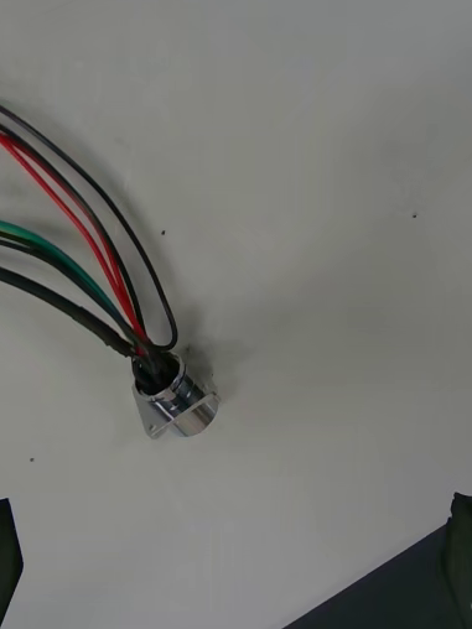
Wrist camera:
Query: How far into the scene is the spot at <81, 589>, counting from the camera? A rough figure will do.
Result: I'd say 251 mm.
Query: How far does the camera sit from the spot at <224, 308>? A rough figure will do.
Result: 214 mm from the camera.
Query: Depth reading at the spot at <214, 344>? A rough figure will do.
Result: I'd say 219 mm.
Query: What's the camera depth reading for the spot at <55, 239>? A rough figure will do.
Result: Depth: 195 mm.
Query: Is distance camera to the spot at <41, 285> smaller than 100 mm? Return a boolean.
Result: false
Query: Is the spot at <338, 258> at less than 100 mm from the camera? Return a boolean.
Result: false
Query: What's the depth of the spot at <327, 188> in this frame? A rough figure will do.
Result: Roughly 204 mm from the viewpoint.
